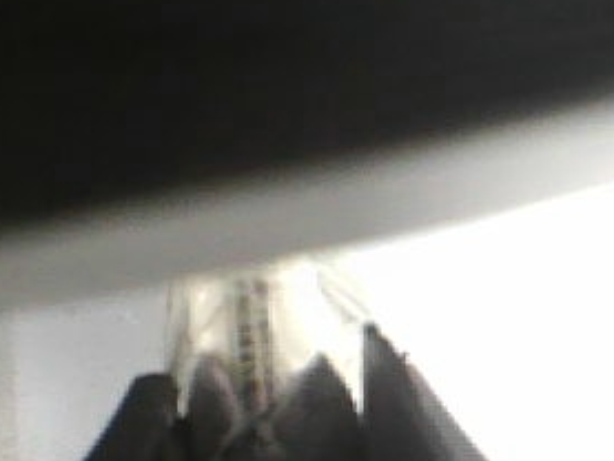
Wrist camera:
**Depth estimate for point 411,222, please.**
approximately 165 millimeters

**What is the depth value of point 242,54?**
approximately 143 millimeters

**Please report the distance between the lens and point 147,435.**
approximately 97 millimeters

**Estimate the real-world distance between point 147,435 and point 519,165.**
approximately 144 millimeters

**How far away does point 324,287 sit from the point where this was shot?**
approximately 135 millimeters

